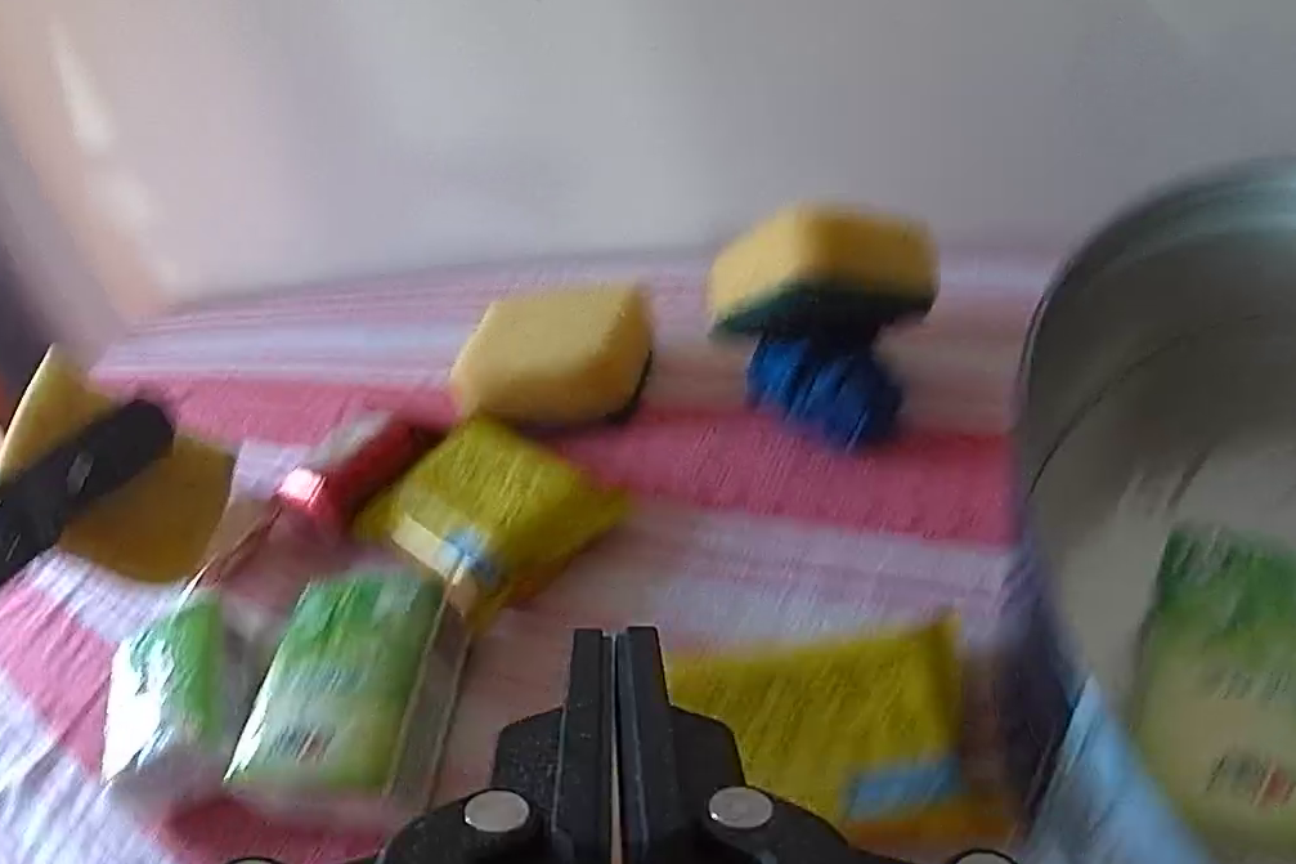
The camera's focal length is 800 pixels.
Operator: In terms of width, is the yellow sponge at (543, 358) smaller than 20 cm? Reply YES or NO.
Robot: YES.
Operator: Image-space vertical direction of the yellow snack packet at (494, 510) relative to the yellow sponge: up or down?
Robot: Down.
